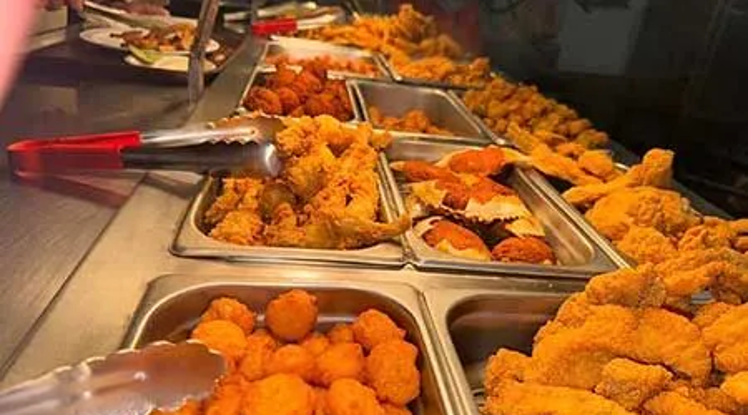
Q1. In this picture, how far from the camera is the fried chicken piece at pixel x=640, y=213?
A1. Approx. 41.1 inches.

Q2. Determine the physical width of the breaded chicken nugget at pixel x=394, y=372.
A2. Approx. 1.7 inches.

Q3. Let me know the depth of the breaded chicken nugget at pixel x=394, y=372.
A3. Approx. 31.3 inches.

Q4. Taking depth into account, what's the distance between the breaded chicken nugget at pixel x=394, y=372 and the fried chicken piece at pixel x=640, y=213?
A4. Approx. 14.0 inches.

